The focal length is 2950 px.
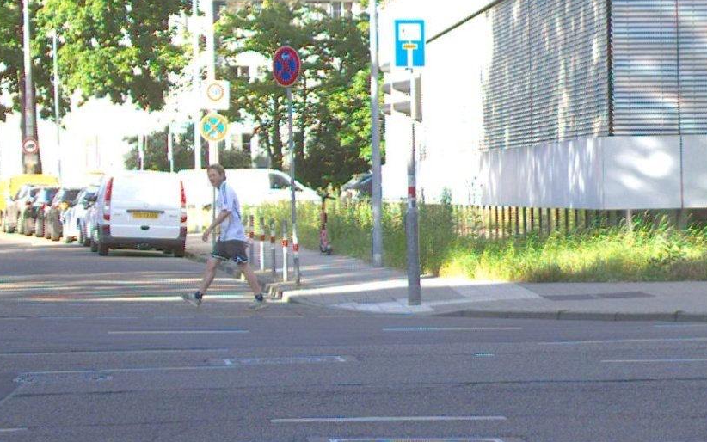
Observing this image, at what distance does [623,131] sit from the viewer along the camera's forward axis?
158 feet

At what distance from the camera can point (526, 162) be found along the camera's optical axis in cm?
6195

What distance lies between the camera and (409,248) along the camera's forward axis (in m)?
50.2

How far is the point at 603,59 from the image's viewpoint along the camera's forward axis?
50491 millimetres

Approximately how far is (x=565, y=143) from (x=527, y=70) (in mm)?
7357

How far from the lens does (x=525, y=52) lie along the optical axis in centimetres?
6218

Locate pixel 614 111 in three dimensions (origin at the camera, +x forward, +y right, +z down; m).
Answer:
(49.18, 4.36, -1.82)

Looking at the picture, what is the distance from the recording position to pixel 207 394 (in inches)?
828

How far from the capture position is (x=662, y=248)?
41450 mm

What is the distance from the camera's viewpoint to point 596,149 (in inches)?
1992

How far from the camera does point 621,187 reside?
47.7 m

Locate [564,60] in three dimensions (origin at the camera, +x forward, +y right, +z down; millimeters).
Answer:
(55799, 4003, -3023)

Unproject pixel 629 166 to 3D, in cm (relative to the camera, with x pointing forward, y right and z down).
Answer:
(4663, 437, -86)
